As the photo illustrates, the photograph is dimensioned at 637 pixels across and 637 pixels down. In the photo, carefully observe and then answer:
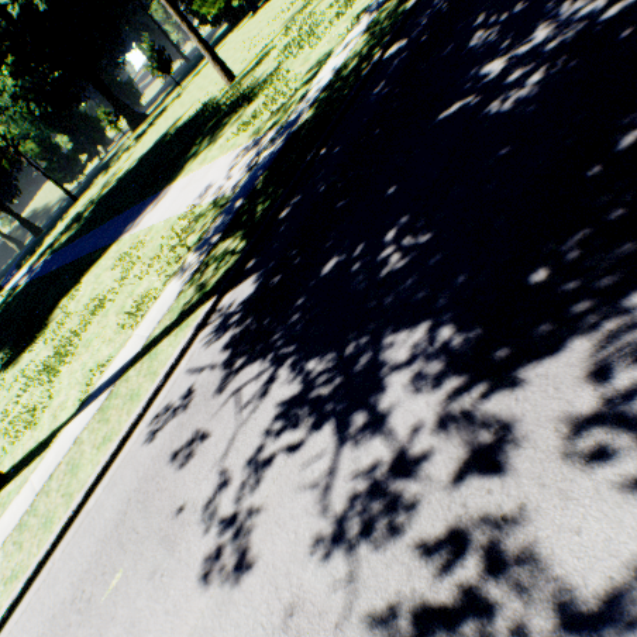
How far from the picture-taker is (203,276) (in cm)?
1066

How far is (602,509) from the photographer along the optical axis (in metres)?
2.91

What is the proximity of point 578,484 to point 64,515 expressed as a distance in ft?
26.9

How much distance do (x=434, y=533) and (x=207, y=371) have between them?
5266 millimetres

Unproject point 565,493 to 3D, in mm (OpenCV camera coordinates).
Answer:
(1762, 1260, 3101)

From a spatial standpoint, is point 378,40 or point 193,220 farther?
point 193,220

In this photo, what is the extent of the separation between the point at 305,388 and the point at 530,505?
3129 mm

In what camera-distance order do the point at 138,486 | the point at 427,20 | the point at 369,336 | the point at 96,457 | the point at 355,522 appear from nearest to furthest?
the point at 355,522 < the point at 369,336 < the point at 138,486 < the point at 96,457 < the point at 427,20

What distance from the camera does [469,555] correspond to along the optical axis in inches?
127

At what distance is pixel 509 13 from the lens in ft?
29.2

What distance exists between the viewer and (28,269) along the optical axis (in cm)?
4890

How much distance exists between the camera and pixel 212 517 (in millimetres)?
5323

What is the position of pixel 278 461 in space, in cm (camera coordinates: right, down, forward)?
(-48, 171, 520)

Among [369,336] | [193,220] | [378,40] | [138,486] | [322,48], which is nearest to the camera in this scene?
[369,336]

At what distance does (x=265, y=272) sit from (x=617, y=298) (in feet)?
20.2

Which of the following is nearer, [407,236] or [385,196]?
[407,236]

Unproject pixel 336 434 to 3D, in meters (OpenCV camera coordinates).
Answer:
(0.19, 1.31, 4.89)

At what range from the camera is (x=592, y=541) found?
282 centimetres

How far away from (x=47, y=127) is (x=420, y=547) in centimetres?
8535

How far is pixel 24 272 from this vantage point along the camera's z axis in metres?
50.5

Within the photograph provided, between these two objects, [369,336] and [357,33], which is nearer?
[369,336]

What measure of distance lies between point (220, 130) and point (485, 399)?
21.3 meters

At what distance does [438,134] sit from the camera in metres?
7.72
